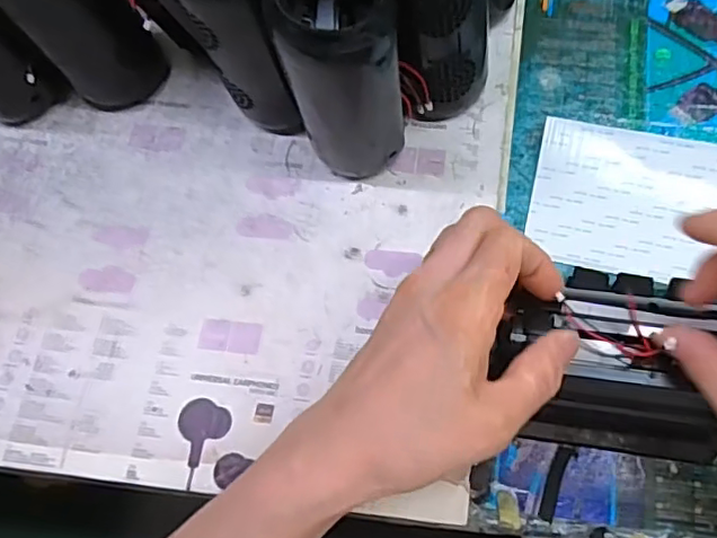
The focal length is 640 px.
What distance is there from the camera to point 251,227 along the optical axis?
42.4 centimetres

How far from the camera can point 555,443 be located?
1.159 feet

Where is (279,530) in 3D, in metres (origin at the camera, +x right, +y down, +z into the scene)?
(-0.030, 0.106, 0.279)

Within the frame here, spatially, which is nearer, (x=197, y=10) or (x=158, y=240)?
(x=197, y=10)

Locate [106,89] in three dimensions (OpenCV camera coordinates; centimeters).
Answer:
(-16.5, -12.1, 45.2)

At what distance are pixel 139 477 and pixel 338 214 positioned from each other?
187 millimetres

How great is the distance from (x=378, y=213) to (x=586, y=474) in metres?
0.197

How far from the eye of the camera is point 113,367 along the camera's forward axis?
0.417 m

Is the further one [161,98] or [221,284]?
[161,98]

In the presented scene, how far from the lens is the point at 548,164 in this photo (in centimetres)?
39.5

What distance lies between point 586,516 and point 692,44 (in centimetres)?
31.6

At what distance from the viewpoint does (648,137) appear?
38.5cm

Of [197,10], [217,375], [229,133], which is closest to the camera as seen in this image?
[197,10]

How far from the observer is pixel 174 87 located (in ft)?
1.554

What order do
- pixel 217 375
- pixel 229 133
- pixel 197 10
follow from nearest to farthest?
pixel 197 10 → pixel 217 375 → pixel 229 133

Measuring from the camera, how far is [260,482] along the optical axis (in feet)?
0.938

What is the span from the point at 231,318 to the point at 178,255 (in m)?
0.058

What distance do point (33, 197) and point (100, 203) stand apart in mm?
46

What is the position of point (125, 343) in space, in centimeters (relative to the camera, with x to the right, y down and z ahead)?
(-13.7, 4.4, 41.9)

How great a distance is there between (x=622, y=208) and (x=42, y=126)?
0.398 meters

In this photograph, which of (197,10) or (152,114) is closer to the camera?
(197,10)

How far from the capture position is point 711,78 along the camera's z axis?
15.70 inches

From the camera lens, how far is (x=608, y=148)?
0.388 m
